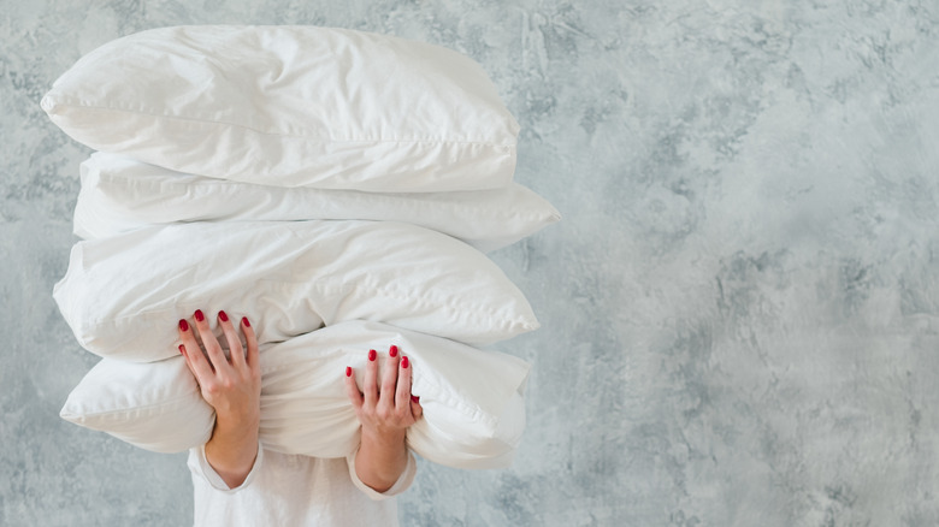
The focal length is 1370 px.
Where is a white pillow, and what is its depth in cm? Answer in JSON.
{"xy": [241, 202], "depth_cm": 187.7}
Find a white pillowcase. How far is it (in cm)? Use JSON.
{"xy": [284, 285], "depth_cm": 187.4}
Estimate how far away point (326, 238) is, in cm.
187.6
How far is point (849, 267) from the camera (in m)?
2.574
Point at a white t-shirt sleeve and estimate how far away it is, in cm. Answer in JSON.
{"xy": [211, 473], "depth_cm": 200.0}
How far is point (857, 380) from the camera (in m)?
2.584
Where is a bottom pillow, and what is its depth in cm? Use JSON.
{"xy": [322, 397], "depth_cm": 194.4}
